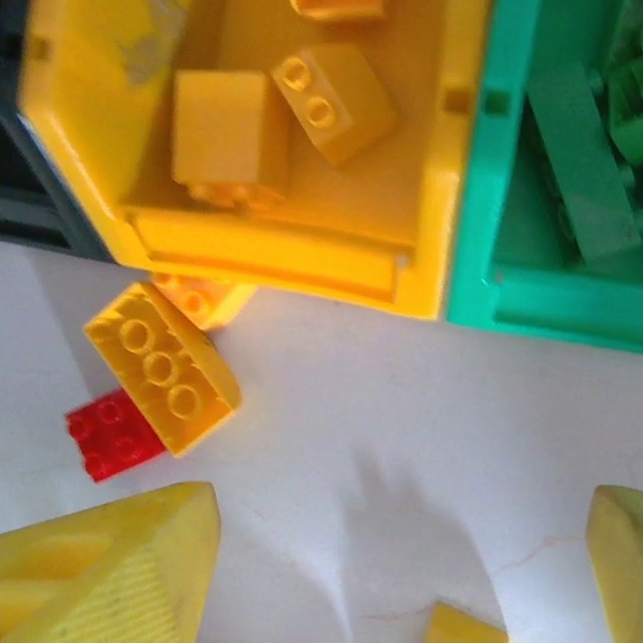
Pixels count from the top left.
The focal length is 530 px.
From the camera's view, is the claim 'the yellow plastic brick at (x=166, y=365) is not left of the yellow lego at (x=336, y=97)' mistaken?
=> Yes
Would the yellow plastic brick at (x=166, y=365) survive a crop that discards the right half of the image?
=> Yes
